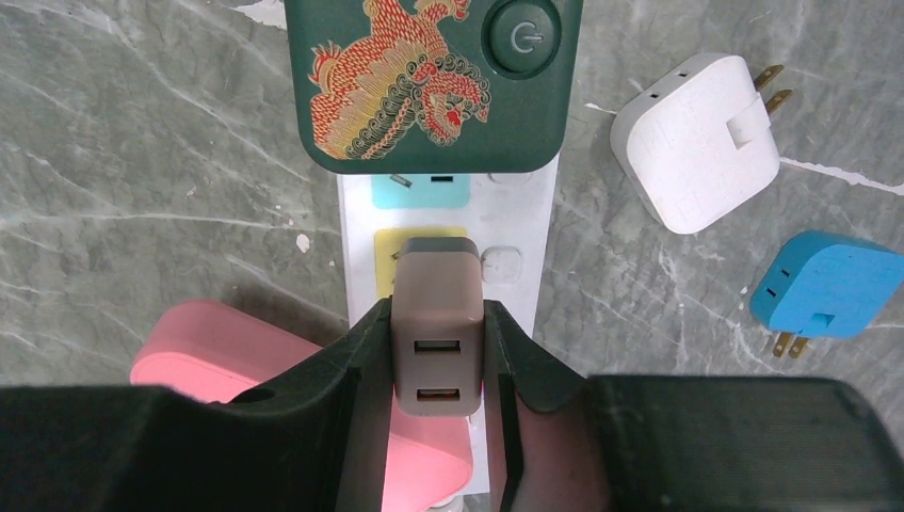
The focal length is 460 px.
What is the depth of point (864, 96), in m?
0.20
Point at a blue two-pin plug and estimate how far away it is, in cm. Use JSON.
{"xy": [833, 277], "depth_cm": 23.0}
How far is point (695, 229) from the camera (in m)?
0.20
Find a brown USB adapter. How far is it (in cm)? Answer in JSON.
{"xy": [437, 292], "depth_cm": 13.0}
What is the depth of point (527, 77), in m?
0.09
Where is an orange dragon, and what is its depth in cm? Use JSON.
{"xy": [393, 82], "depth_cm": 8.8}
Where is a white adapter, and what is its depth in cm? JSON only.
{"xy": [692, 141], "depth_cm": 18.3}
